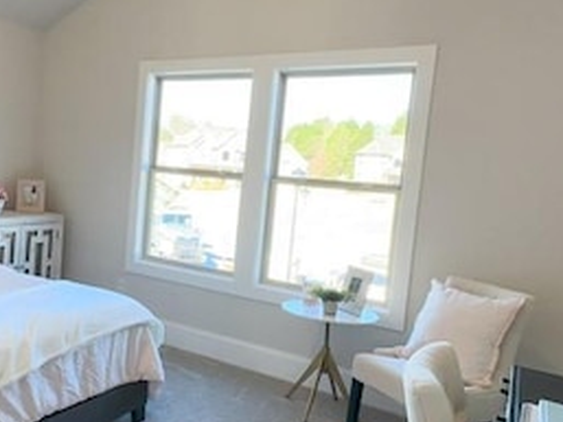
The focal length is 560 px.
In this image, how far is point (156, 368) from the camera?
2.84 m

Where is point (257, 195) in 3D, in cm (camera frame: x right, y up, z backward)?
(-21, 10, -390)

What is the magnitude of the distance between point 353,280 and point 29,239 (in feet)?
7.93

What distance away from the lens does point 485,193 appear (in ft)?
11.1

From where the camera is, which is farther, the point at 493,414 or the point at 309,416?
the point at 309,416

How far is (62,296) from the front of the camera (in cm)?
258

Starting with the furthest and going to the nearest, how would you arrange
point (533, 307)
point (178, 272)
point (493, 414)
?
point (178, 272) → point (533, 307) → point (493, 414)

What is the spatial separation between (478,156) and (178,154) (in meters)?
1.99

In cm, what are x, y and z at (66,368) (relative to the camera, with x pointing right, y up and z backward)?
(-94, -69, -231)

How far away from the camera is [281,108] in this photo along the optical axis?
153 inches

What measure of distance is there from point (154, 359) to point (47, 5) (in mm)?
2996

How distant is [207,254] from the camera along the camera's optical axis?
4.15m

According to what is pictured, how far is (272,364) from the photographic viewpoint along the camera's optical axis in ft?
12.7

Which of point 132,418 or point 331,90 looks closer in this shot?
point 132,418

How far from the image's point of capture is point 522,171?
331 cm

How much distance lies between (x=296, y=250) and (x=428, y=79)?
132 cm

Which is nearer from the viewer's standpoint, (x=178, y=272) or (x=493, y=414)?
(x=493, y=414)

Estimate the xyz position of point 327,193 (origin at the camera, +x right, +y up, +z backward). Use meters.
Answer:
(0.24, 0.11, -3.82)

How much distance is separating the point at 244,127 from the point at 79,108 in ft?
4.77

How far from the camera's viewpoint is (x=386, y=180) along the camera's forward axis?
3.66m

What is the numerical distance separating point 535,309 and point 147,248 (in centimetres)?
252

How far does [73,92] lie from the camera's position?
4.40m

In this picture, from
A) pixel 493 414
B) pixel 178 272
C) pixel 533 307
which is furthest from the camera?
pixel 178 272
